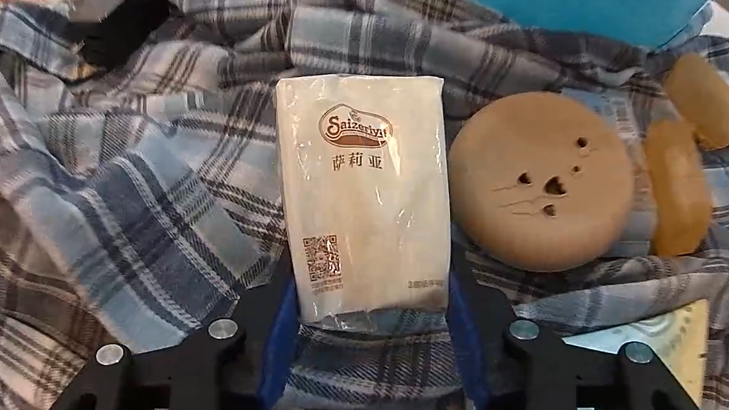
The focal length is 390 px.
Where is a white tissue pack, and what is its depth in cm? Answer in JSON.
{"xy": [364, 194], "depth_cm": 11.1}
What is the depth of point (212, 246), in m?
0.132
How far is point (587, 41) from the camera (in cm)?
17.2
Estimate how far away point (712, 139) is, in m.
0.174
